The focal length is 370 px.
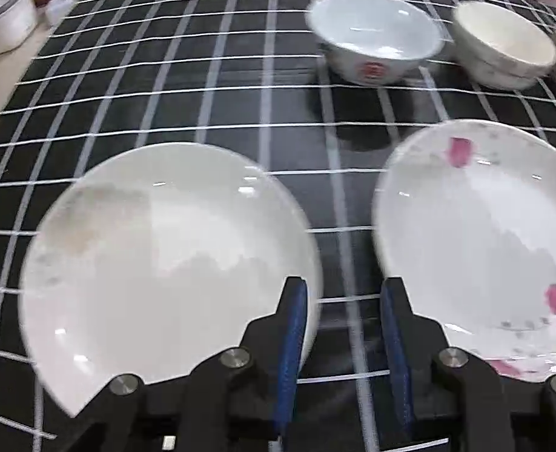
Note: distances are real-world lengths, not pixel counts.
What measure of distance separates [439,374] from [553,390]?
0.026 m

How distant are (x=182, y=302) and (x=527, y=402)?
0.183 meters

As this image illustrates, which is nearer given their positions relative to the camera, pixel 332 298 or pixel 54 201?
pixel 332 298

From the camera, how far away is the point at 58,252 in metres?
0.204

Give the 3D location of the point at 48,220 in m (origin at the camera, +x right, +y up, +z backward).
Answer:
(-0.146, 0.000, -0.201)

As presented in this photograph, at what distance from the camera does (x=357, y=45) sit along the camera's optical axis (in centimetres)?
30.8

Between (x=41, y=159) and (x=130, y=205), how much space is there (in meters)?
0.131

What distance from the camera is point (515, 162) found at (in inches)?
9.32

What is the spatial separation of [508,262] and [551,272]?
0.118 ft

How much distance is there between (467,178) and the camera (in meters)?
0.241

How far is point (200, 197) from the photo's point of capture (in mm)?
231

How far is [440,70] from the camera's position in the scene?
317 millimetres

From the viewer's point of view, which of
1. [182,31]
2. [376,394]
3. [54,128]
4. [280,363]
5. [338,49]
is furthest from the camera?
[182,31]

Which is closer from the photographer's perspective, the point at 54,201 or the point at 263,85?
the point at 54,201

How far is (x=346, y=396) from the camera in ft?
0.607

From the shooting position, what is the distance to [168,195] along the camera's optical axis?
232 mm

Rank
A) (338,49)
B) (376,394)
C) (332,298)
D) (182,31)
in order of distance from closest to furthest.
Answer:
(376,394) < (332,298) < (338,49) < (182,31)

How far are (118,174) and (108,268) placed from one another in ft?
0.192

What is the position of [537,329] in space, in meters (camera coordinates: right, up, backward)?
(0.158, -0.071, -0.185)

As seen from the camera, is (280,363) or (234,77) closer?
(280,363)

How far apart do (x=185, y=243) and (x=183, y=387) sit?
15.3 cm

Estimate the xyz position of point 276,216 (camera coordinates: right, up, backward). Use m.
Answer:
(-0.001, 0.005, -0.212)

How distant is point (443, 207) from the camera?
23.1cm
